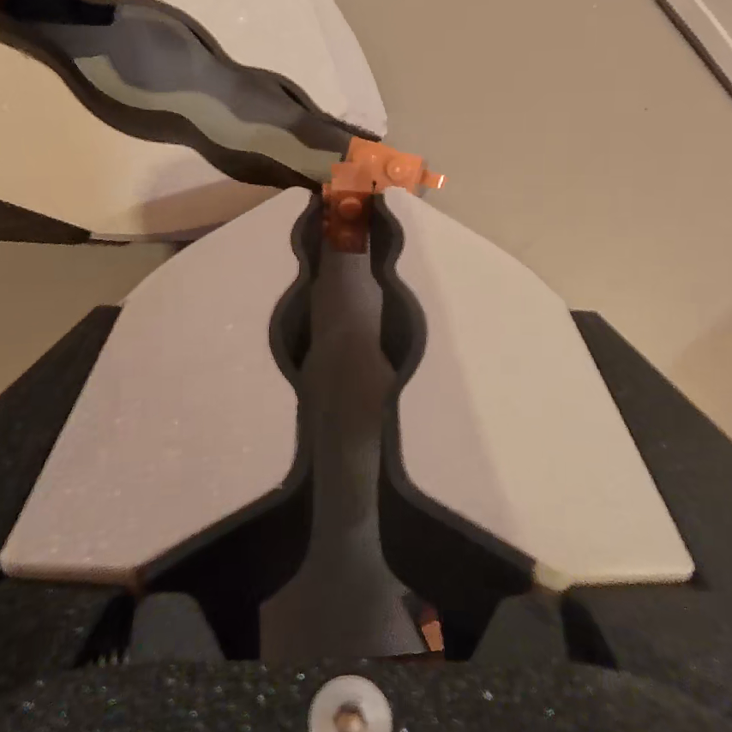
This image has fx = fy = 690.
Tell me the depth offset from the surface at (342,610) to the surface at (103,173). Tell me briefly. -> Something like -54 mm.
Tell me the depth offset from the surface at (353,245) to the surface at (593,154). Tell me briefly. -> Something like 24 mm.
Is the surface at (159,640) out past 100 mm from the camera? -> no
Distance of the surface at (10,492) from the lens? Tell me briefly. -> Depth: 72 mm.
